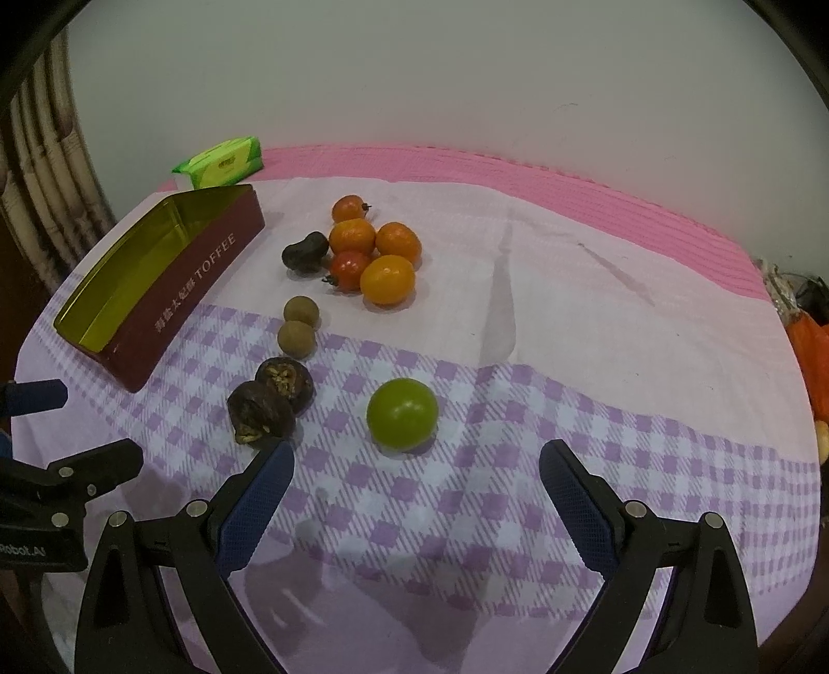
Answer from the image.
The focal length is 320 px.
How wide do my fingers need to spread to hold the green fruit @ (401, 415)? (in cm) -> 3.5 centimeters.
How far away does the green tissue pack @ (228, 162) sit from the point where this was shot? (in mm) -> 372 millimeters.
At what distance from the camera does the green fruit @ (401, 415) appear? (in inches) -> 6.0 inches.
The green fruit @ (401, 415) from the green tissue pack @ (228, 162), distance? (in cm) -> 48.2 centimeters.
